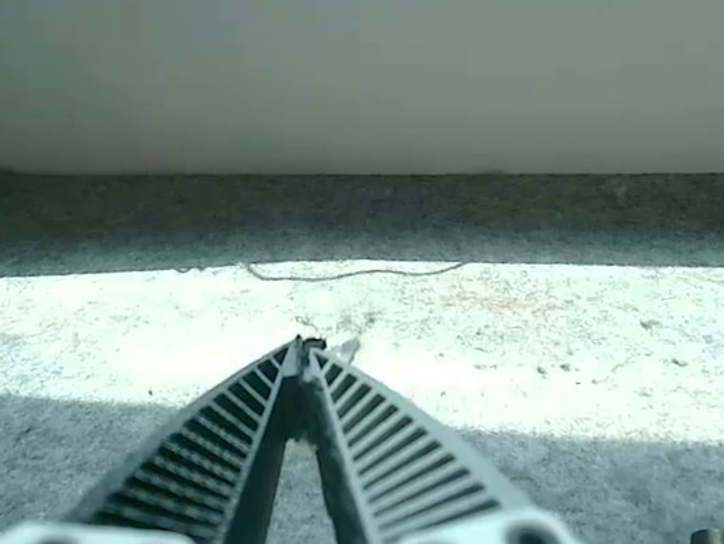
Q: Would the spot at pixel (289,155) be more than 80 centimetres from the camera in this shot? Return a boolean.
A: False
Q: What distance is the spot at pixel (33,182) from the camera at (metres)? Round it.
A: 0.54 metres.
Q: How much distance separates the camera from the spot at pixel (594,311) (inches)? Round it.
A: 15 inches.
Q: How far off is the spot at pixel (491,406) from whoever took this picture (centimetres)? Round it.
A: 32 centimetres.
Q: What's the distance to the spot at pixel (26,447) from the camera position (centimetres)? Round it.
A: 31 centimetres.
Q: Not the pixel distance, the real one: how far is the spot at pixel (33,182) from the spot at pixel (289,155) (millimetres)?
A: 237 millimetres.
